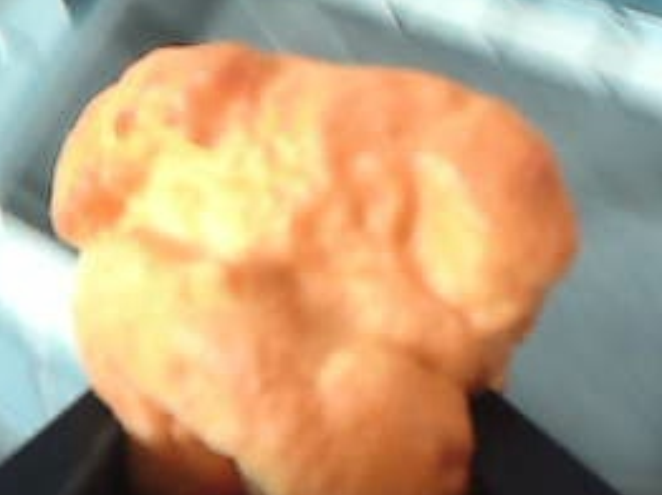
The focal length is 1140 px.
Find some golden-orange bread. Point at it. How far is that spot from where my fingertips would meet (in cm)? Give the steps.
Where the fingertips would meet: pixel (289, 401), depth ≈ 12.3 cm
Golden-orange bread: pixel (324, 246), depth ≈ 9.8 cm
Ahead = object depth − fingertip depth = 9.8 − 12.3 = -2.5 cm
Right of the fingertips ≈ 0.3 cm
Down from the fingertips ≈ -1.9 cm
Distance = √(ahead² + right² + down²) = √((-2.5)² + 0.3² + (-1.9)²) = 3.2 cm
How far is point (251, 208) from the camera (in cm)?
9.9
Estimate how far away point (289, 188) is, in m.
0.100
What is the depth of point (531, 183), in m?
0.103
